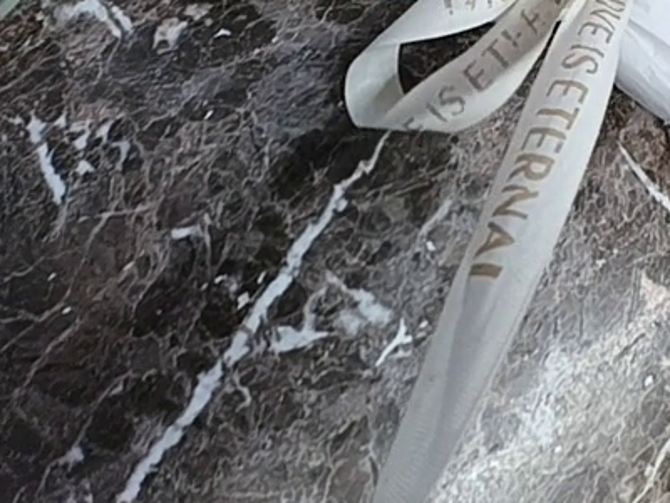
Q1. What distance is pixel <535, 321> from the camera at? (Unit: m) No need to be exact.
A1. 0.21 m, roughly.

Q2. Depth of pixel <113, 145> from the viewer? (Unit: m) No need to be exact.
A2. Looks like 0.21 m.

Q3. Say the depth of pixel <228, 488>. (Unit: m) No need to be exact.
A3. The depth is 0.19 m.

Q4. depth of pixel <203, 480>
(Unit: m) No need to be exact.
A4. Close to 0.19 m.

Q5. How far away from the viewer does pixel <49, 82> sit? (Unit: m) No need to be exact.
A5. Estimated at 0.21 m.

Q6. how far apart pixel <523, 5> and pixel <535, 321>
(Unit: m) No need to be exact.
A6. Around 0.12 m.

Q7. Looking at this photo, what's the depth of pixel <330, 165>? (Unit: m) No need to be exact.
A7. It's 0.21 m away.

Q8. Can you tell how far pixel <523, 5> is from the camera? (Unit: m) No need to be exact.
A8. 0.19 m or so.

